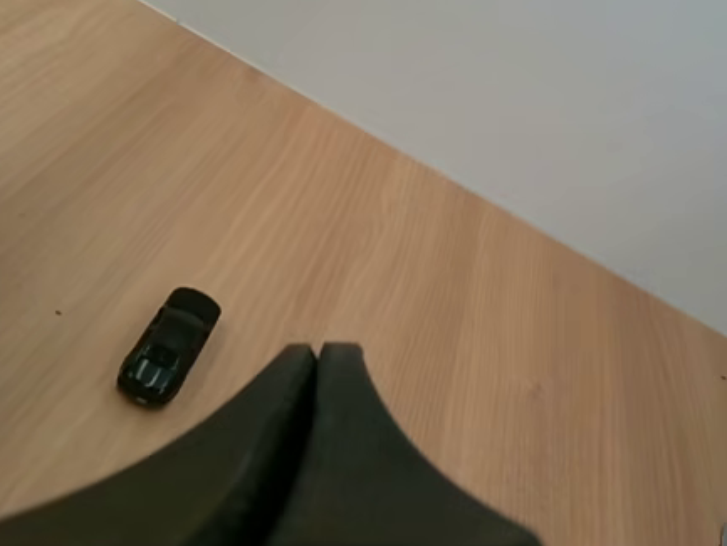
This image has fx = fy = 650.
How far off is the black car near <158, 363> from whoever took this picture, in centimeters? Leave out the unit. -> 29.3
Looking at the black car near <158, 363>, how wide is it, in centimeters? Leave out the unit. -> 2.7
